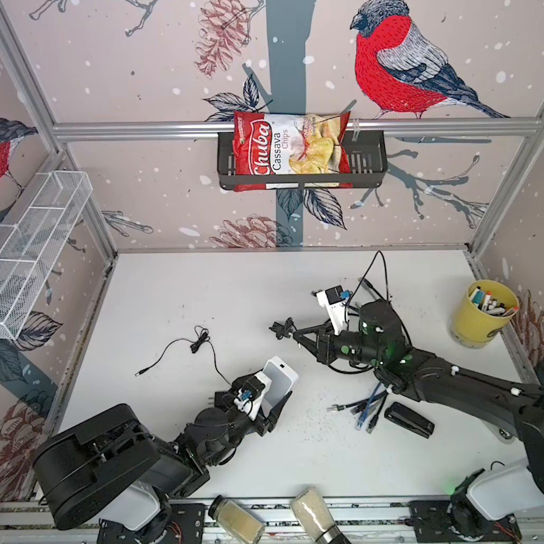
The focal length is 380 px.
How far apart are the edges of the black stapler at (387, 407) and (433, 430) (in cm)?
10.8
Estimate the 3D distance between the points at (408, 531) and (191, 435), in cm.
46.8
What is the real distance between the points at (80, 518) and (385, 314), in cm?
51.8
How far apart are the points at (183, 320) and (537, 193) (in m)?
1.006
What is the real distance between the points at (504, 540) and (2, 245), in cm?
111.4
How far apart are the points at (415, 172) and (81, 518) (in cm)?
107.9
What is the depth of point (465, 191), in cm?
112.5
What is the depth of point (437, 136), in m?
1.020
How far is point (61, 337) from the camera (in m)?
1.023
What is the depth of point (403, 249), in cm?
128.1
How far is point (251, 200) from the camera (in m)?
1.169
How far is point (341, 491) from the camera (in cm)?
78.5
